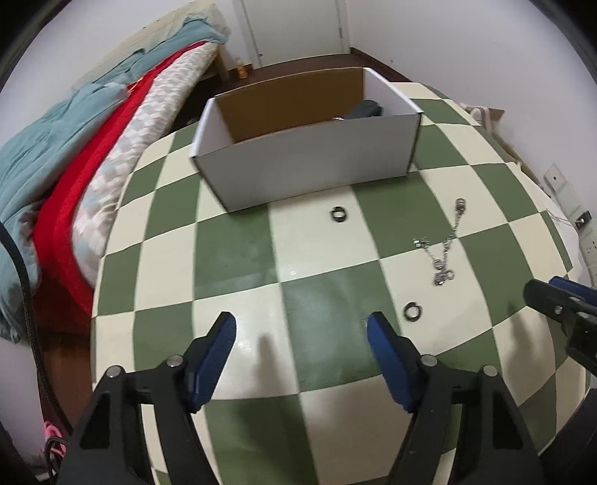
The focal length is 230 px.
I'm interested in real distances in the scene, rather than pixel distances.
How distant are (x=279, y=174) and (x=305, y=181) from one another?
25 mm

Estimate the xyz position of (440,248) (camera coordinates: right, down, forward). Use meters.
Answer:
(0.113, -0.005, 0.161)

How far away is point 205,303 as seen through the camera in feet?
0.560

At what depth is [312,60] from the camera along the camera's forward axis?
1529 millimetres

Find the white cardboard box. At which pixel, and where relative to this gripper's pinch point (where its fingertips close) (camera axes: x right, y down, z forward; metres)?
(310, 164), offset (0.008, -0.106, 0.043)

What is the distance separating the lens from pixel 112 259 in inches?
8.39

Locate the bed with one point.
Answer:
[75, 149]

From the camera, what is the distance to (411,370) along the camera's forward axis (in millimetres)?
67

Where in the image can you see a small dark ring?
[413, 310]

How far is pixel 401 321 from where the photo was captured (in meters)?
0.143

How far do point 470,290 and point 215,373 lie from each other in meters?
0.179

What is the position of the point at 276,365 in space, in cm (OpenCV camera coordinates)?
(-1.7, 7.6, 14.3)

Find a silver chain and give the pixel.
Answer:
[440, 277]

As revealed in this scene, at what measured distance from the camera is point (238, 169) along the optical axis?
0.164 meters

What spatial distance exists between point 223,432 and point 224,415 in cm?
1.5

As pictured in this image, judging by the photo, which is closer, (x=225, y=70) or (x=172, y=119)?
(x=172, y=119)

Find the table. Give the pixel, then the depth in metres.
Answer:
(239, 239), 0.193 metres

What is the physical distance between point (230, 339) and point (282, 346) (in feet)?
0.182

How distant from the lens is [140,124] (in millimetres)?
399

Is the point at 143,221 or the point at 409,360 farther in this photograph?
the point at 143,221

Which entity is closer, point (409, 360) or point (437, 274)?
point (409, 360)

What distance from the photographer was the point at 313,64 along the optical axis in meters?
1.461
